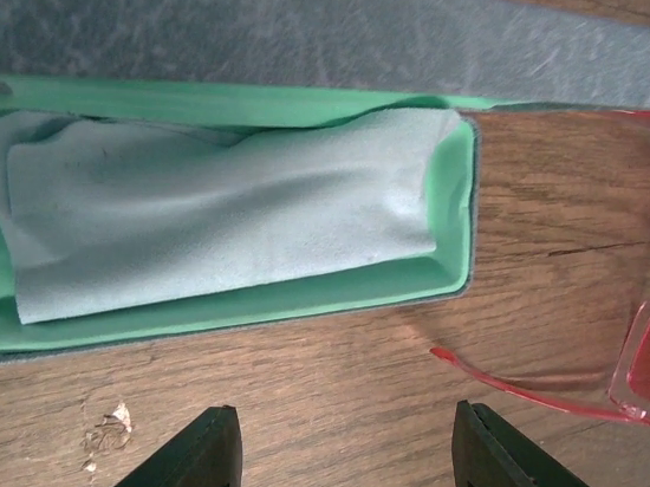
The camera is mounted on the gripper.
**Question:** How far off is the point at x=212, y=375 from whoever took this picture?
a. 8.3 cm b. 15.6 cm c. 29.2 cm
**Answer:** b. 15.6 cm

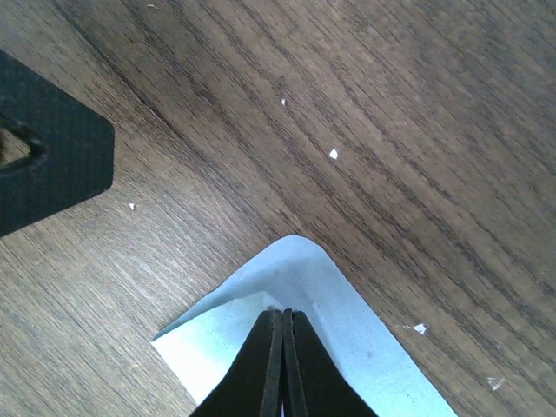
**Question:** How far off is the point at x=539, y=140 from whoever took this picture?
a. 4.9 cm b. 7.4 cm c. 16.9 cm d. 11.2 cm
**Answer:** d. 11.2 cm

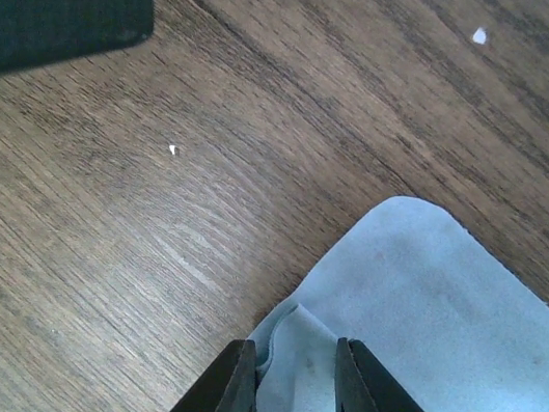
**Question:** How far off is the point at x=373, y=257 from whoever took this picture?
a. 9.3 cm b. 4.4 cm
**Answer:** a. 9.3 cm

